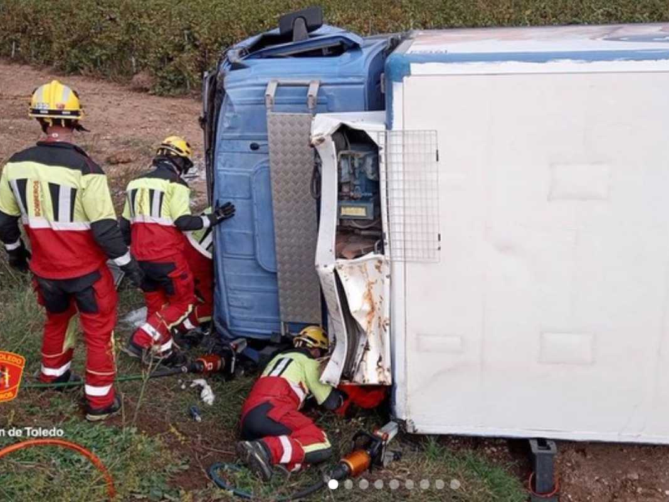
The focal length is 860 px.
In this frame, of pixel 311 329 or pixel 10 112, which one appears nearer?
pixel 311 329

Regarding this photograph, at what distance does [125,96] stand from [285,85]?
1031 cm

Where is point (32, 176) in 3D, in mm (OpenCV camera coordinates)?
(-1441, -358, 4155)

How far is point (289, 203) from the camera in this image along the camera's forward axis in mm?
4721

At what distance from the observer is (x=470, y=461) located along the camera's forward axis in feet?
14.2

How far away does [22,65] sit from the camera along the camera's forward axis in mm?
16898

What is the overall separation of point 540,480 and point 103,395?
7.41 feet

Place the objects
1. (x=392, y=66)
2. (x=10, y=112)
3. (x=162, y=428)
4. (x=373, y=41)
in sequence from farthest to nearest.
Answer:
(x=10, y=112) > (x=373, y=41) > (x=162, y=428) > (x=392, y=66)

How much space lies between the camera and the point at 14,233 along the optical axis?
4.48m

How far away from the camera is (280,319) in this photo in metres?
5.02

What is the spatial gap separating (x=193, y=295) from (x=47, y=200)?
1645 millimetres

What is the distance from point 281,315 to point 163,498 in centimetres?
140

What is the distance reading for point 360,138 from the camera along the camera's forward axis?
13.4 feet

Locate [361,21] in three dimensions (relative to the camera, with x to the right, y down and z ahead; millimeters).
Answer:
(426, -3612, 13486)

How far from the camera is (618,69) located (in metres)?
3.58

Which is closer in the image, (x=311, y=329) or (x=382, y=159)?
(x=382, y=159)

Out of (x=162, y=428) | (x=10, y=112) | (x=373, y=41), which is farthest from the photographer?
(x=10, y=112)

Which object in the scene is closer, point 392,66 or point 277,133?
point 392,66

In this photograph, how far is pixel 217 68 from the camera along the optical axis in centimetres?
506

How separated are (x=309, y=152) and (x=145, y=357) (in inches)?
64.9

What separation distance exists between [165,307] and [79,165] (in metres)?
1.57

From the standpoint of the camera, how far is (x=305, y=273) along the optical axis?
15.9ft

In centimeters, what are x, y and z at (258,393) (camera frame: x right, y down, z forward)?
(-38, 71, 432)
